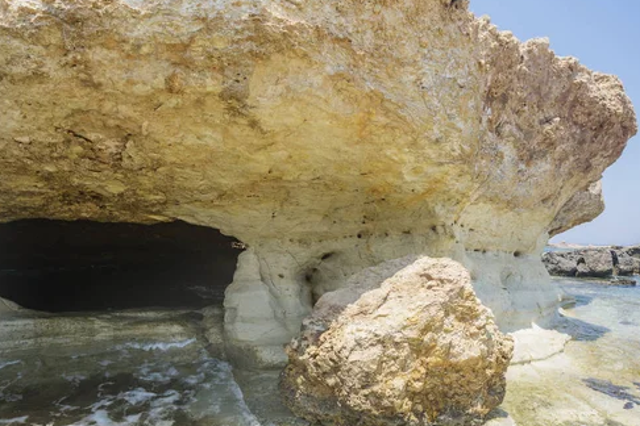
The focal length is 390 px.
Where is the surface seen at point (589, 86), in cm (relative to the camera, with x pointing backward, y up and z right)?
(-668, 205, 436)

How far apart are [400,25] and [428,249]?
2.59 m

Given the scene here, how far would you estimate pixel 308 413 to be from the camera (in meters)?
3.31

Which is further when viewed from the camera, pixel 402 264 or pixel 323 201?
pixel 323 201

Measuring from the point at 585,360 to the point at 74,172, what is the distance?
689 cm

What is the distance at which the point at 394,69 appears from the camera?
3655 mm

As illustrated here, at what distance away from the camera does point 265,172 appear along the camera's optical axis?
448 centimetres

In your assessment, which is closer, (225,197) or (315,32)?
(315,32)

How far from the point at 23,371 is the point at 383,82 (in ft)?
16.3

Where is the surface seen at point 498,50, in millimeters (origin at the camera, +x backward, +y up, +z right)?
(-5124, 2023, 2222)

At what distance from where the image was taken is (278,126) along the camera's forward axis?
378 centimetres

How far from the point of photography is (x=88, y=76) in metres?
3.18

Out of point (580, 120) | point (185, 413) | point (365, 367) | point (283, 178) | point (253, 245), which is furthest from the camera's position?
point (580, 120)

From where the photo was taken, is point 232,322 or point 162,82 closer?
point 162,82

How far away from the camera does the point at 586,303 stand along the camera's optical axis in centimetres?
1151

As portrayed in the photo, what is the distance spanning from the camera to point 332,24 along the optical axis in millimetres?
3335

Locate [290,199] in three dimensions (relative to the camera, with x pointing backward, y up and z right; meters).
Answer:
(-5.06, 0.17, -0.39)

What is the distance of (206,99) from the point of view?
3.48m

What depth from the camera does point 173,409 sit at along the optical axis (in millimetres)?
3645

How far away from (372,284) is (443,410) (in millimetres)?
1224

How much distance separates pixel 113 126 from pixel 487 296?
17.1 ft

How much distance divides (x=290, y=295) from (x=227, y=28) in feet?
11.4

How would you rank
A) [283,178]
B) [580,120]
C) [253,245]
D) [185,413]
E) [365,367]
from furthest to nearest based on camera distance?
[580,120]
[253,245]
[283,178]
[185,413]
[365,367]
